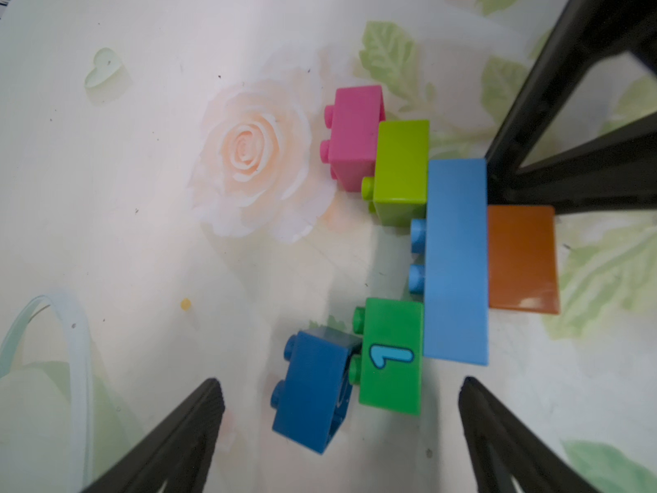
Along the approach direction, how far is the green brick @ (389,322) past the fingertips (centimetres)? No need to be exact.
1
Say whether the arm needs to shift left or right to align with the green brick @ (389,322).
right
